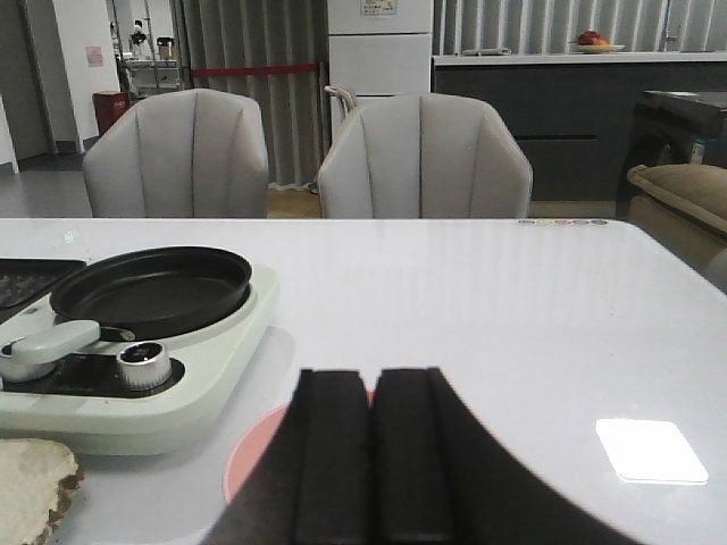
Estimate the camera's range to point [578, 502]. 355 mm
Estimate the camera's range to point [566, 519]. 73 mm
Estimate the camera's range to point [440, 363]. 508 mm
